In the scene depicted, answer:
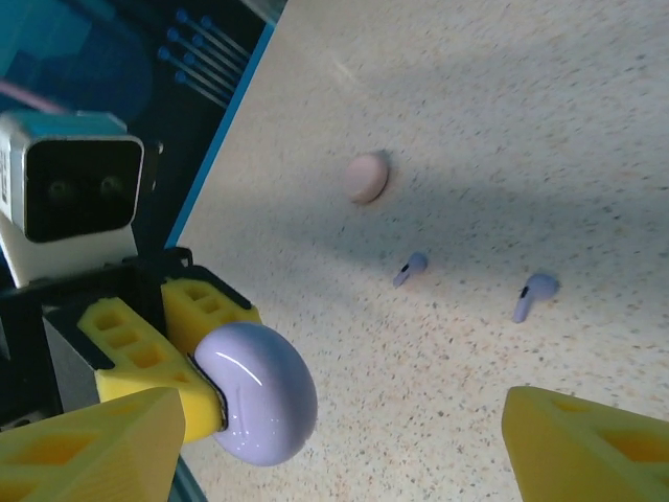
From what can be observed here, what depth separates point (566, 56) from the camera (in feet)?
0.97

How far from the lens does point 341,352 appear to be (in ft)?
1.13

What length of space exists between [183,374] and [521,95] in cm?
30.7

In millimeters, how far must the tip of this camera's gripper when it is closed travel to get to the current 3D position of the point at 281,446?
44

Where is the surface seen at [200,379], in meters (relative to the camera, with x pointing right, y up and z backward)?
(-0.044, -0.040, -0.132)

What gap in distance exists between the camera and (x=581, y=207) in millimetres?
250

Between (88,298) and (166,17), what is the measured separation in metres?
0.71

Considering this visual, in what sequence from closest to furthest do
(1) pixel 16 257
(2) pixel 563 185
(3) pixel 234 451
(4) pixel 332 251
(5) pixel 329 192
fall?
(3) pixel 234 451 → (1) pixel 16 257 → (2) pixel 563 185 → (4) pixel 332 251 → (5) pixel 329 192

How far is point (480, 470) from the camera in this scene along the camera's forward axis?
23.7 centimetres

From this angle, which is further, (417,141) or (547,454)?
(417,141)

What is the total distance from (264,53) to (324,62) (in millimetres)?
224

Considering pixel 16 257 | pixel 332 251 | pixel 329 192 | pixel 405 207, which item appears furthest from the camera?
pixel 329 192

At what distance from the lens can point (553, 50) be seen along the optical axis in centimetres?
30.4

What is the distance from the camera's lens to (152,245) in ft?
2.45

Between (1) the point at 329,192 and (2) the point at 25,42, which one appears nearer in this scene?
(1) the point at 329,192

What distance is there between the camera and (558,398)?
8.2 centimetres

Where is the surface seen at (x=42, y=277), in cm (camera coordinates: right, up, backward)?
(-12.0, -0.9, -16.6)

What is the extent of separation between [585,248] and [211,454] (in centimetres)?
39.1

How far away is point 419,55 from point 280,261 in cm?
26.0

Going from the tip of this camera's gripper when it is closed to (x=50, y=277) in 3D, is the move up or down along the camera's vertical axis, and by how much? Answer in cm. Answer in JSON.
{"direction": "up", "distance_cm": 2.5}

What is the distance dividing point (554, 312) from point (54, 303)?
251 mm

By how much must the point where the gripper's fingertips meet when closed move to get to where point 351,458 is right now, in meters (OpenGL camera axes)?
(0.010, -0.116, -0.208)

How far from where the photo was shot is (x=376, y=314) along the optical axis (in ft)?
1.10

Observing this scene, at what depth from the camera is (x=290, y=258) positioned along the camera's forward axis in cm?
44.6

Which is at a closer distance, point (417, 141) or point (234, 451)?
point (234, 451)

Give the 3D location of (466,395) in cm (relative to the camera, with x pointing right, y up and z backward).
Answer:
(8.3, -8.9, -25.9)

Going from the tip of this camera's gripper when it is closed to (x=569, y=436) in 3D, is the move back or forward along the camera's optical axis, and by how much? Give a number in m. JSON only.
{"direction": "back", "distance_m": 0.025}
